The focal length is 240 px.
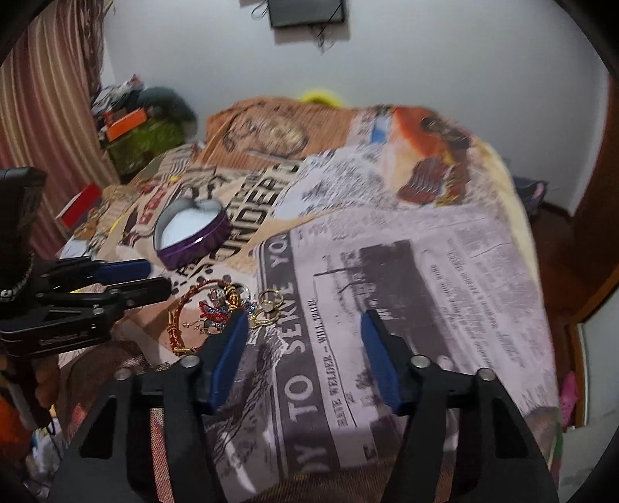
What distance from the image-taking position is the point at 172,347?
0.145 metres

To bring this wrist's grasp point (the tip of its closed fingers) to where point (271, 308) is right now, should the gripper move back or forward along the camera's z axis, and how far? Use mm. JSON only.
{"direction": "forward", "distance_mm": 43}

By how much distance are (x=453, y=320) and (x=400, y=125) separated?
58.5 centimetres

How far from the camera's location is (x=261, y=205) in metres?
0.309

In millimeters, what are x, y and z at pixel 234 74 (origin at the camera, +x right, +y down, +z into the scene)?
(-417, -1130, 1131)

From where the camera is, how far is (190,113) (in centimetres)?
135.9

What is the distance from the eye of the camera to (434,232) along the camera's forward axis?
22.2 cm

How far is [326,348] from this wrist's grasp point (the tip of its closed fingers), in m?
0.029

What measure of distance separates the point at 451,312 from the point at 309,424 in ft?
0.472

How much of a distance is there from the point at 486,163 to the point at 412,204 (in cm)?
34.1

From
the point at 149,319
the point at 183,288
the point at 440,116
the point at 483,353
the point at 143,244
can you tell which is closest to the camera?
the point at 483,353

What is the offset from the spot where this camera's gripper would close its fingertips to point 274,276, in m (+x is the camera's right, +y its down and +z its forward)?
(-0.023, -0.020, 0.063)

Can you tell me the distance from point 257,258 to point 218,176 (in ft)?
0.964

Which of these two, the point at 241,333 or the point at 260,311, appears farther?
the point at 260,311

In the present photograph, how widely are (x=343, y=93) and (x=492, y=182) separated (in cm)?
108.7

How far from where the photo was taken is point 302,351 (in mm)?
141

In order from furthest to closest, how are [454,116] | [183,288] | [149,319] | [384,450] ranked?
[454,116] > [183,288] > [149,319] > [384,450]

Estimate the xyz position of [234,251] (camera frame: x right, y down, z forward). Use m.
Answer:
(-0.075, -0.005, 0.262)

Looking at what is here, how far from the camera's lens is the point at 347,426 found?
101 millimetres

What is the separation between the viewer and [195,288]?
18.3cm

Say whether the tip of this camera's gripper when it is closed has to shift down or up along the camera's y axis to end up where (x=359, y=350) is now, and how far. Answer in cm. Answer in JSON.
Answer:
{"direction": "down", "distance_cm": 2.4}

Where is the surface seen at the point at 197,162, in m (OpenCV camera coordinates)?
(-0.261, -0.233, 0.526)

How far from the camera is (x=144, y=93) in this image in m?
1.031

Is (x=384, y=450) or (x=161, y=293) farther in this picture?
(x=161, y=293)

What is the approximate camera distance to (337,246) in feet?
0.685

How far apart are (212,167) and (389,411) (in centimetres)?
58.1

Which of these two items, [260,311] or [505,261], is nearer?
[260,311]
